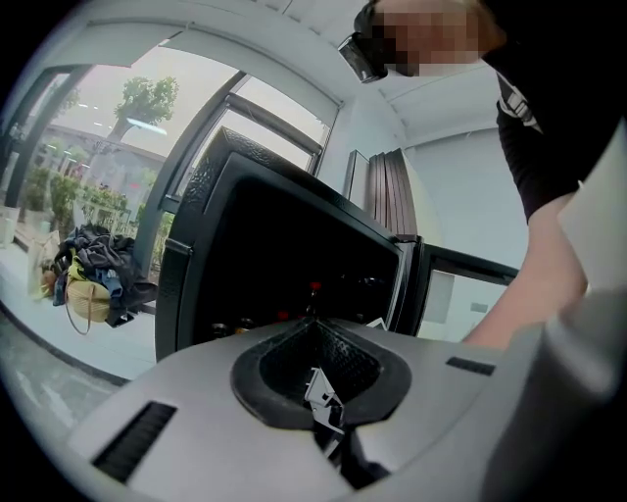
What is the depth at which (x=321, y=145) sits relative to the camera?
1.139 m

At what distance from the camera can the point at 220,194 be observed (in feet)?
0.349

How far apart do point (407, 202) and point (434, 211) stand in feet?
2.030

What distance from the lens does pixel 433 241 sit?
2.523 ft

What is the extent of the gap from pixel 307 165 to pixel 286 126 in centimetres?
34.9

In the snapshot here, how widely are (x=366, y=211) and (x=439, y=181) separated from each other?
1.191 metres

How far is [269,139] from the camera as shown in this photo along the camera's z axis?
93.0 cm

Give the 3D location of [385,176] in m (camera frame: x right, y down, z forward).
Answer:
(0.435, -0.440, 0.803)

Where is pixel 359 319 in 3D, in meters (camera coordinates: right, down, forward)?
(0.102, 0.160, 0.310)

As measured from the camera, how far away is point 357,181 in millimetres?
888

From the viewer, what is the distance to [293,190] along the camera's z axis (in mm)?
144

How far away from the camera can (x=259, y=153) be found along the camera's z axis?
0.388ft

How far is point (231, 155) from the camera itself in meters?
0.106

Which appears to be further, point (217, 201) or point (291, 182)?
point (291, 182)

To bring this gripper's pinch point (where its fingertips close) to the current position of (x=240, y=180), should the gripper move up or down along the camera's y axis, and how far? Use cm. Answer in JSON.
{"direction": "up", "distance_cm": 11.3}

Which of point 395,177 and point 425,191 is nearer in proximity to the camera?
point 395,177

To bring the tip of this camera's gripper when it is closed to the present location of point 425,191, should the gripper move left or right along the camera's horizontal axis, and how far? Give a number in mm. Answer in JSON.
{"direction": "right", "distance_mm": 815}

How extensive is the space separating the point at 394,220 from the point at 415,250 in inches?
19.58

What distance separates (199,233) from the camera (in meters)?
0.100

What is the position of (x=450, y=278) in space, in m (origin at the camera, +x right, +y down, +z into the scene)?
(0.289, 0.064, 0.247)

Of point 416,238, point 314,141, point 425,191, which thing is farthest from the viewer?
point 314,141

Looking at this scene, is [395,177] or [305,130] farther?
[305,130]

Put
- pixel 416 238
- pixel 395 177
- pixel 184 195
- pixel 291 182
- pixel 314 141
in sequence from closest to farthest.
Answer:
pixel 184 195 → pixel 291 182 → pixel 416 238 → pixel 395 177 → pixel 314 141

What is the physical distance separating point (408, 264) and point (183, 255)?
1.111ft

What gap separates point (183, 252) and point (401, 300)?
0.337m

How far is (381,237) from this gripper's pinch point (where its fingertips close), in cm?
18.7

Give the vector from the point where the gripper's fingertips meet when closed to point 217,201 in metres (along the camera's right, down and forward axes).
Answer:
(-0.087, -0.092, -0.004)
